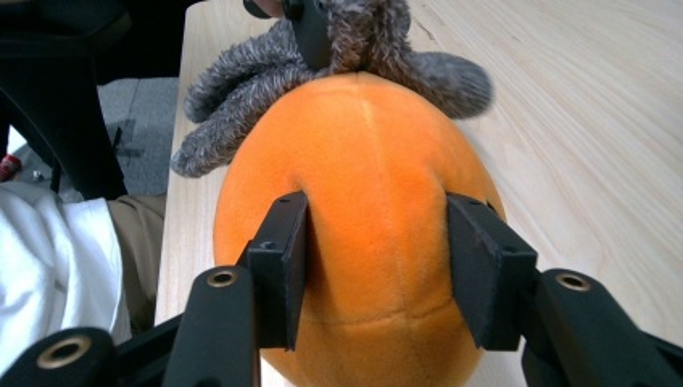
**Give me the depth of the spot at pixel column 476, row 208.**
~8.4 cm

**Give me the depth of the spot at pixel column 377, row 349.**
~8.1 cm

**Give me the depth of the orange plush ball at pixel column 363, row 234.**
~8.3 cm

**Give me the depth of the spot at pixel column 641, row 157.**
~24.8 cm

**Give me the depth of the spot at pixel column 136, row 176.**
~119.5 cm

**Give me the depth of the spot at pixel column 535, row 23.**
~38.4 cm

